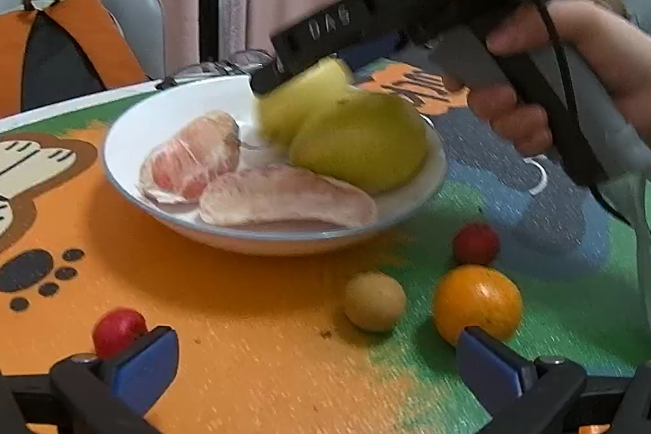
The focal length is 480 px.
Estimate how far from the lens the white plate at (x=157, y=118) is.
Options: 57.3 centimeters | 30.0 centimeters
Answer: 30.0 centimeters
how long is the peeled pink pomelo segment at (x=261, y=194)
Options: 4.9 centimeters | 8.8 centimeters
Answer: 8.8 centimeters
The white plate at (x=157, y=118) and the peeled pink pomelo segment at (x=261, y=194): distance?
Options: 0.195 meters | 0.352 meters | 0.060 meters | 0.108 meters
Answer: 0.108 meters
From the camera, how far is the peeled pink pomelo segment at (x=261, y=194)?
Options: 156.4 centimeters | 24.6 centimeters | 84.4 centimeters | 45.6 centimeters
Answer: 24.6 centimeters
